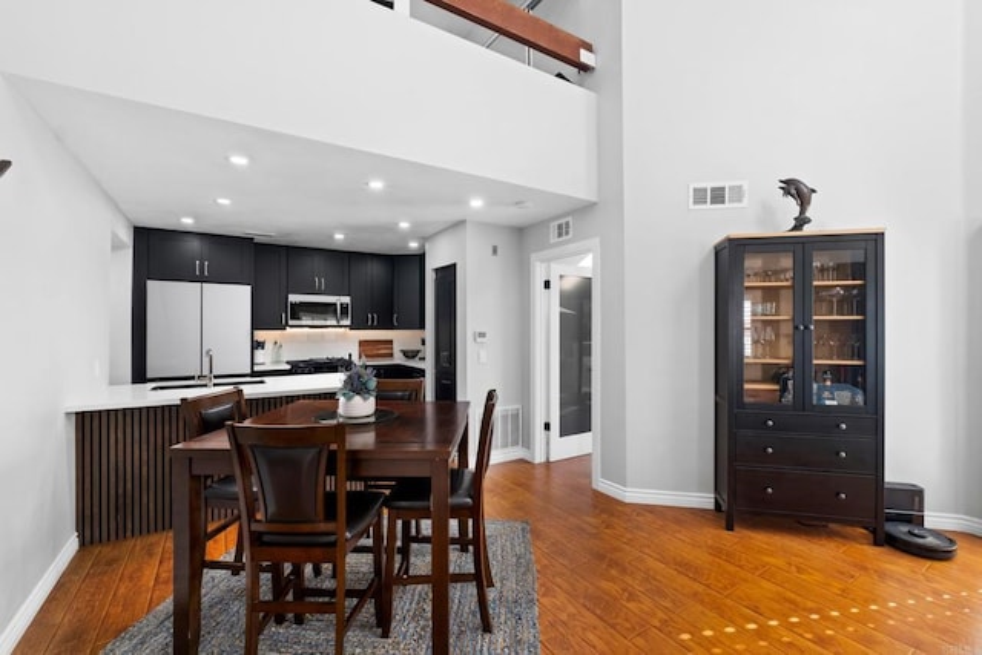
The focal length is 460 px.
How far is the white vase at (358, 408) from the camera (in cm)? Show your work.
Opposite edges: (337, 408), (375, 406)
Real size ~ 19.9 cm
Size in the image = sqrt((375 - 337)**2 + (408 - 406)**2) = 38 px
Distance = focal length * real size / size in the image = 460 * 19.9 / 38 = 240.9 cm
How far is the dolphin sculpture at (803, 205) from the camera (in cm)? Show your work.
Opposite edges: (795, 177), (795, 231)
Real size ~ 36.2 cm
Size in the image = 231 - 177 = 54 px
Distance = focal length * real size / size in the image = 460 * 36.2 / 54 = 308.4 cm
